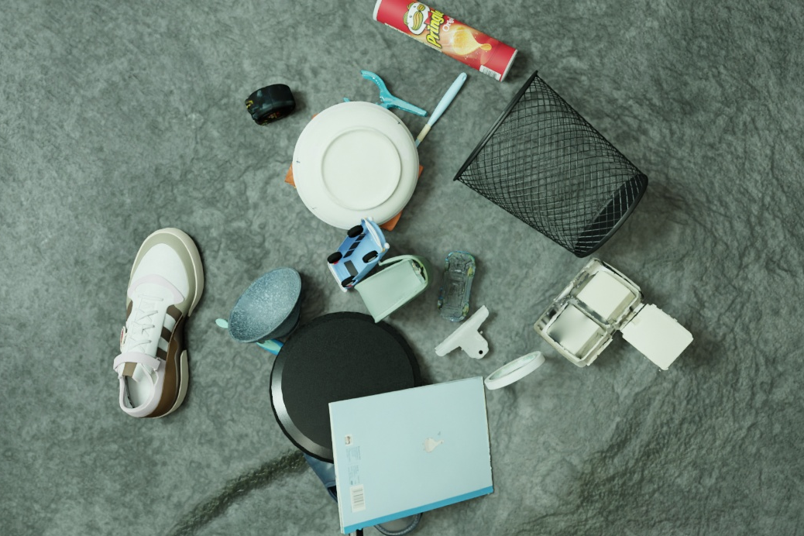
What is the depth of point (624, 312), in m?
0.99
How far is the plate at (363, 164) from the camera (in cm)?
100.1
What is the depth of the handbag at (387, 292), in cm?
103.1
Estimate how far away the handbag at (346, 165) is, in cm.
104.7
